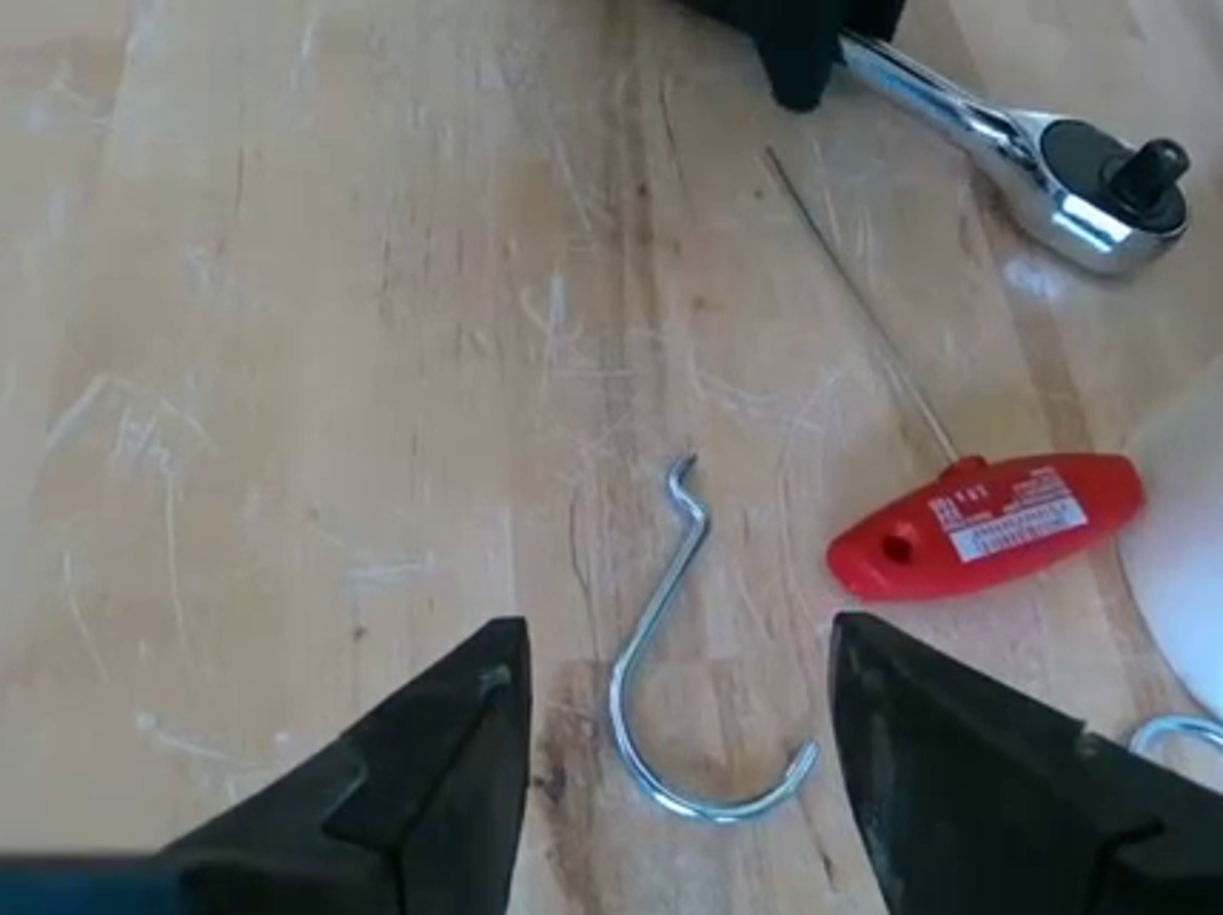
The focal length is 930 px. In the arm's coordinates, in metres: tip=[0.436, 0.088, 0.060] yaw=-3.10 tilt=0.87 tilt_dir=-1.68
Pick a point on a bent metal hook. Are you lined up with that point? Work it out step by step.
Bent metal hook: pixel (691, 808)
Spot straight below the gripper: (586, 784)
Offset right in the image ≈ 0.019 m
Offset up in the image ≈ -0.003 m
Image right, in the arm's axes = (cos(yaw), sin(yaw)) = (cos(-3.10), sin(-3.10)) = (-0.999, -0.042)
Image up, in the arm's axes = (-sin(yaw), cos(yaw)) = (0.042, -0.999)
Move = offset right · image right + offset up · image up = 0.019 · (-0.999, -0.042) + (-0.003) · (0.042, -0.999) = (-0.019, 0.002) m
Goal = tip + move = (0.436, 0.088) + (-0.019, 0.002) = (0.417, 0.090) m
Distance to move = √((-0.019)² + 0.002²) = 0.019 m
Lined up (within 0.02 m)? 0.019 < 0.02, so yes
